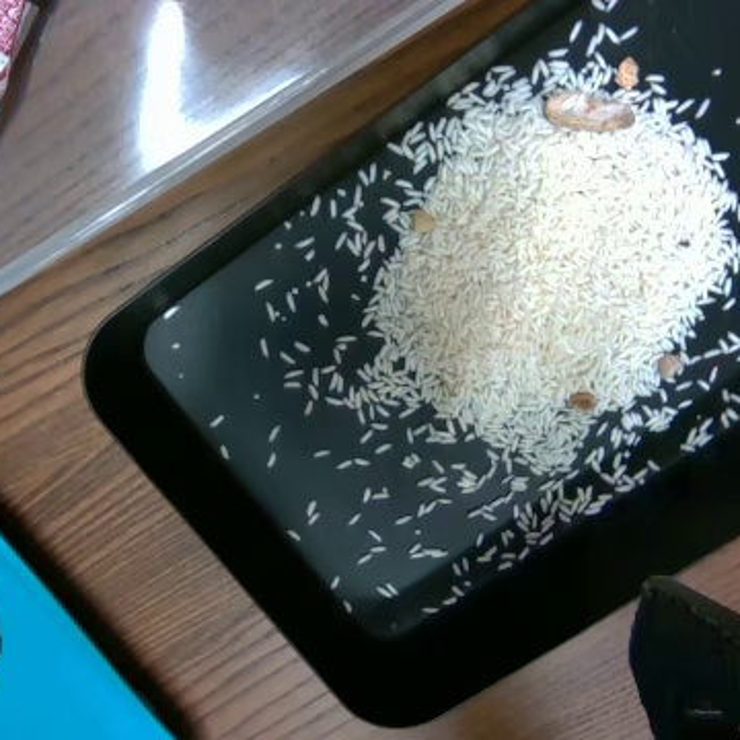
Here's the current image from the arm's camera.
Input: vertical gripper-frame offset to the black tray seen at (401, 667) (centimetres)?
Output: down 15.2 cm
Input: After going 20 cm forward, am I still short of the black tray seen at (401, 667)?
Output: nope
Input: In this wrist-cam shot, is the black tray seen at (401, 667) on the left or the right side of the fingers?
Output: right
